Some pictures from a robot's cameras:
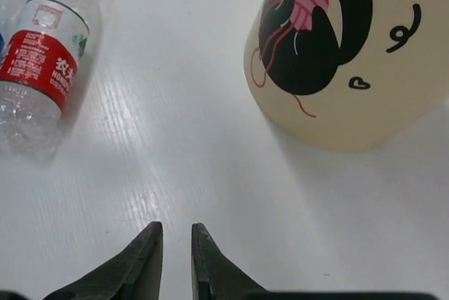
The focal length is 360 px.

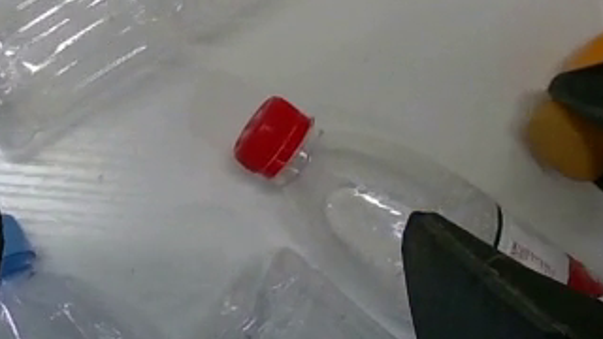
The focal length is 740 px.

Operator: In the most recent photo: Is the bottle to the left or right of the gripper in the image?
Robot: left
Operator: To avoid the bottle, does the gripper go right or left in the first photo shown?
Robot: right
